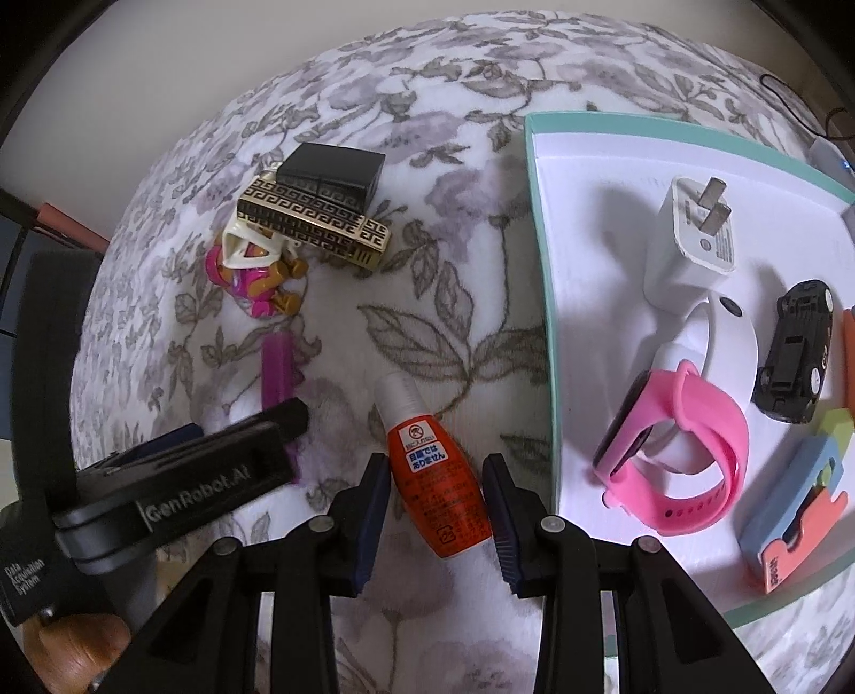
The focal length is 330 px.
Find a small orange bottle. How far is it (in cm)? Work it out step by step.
Location: (437, 485)
Opposite edges: (393, 478), (457, 447)
Span in the image = sqrt((457 - 393)^2 + (478 - 447)^2) = 71 px
Actual span ≈ 2.5 cm
Depth = focal length * actual span / span in the image = 330 * 2.5 / 71 = 11.6 cm
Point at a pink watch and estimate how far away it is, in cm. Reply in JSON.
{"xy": [681, 396], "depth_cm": 6.0}
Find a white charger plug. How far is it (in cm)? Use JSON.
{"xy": [690, 246], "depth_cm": 7.5}
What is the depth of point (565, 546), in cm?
6.7
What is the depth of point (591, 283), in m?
0.124
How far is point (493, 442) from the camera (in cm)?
12.8
